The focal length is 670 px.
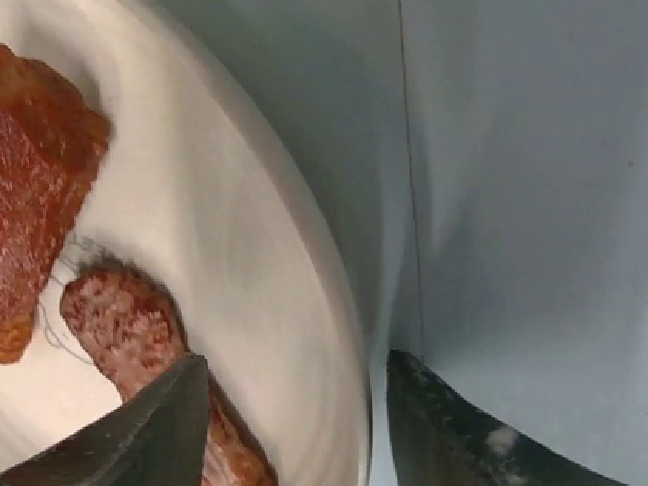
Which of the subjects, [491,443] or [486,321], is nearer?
[491,443]

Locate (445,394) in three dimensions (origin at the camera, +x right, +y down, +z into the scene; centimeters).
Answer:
(2.1, 2.6, 11.3)

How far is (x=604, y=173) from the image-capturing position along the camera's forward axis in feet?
0.373

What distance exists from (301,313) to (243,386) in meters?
0.032

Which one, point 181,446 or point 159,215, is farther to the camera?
point 159,215

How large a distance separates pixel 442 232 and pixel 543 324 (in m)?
0.026

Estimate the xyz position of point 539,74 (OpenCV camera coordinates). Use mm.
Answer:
(35, -28, 113)

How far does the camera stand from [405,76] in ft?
0.403

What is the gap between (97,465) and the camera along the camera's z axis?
0.265ft

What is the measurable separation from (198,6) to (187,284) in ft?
0.209

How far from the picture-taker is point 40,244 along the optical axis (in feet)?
0.500

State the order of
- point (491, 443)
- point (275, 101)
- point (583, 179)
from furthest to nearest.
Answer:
point (275, 101) > point (583, 179) > point (491, 443)

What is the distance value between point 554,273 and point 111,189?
10.2 centimetres

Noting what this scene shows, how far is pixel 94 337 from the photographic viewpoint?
17.0 centimetres

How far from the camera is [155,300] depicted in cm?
16.1

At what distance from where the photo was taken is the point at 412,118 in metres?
0.125

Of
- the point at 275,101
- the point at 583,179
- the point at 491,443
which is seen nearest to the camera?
the point at 491,443

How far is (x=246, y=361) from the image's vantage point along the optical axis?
0.166 m

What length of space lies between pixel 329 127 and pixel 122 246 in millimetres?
65

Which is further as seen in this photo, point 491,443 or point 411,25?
point 411,25

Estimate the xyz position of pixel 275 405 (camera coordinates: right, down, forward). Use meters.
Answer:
(-0.013, 0.042, 0.169)

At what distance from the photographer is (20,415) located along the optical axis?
0.218m
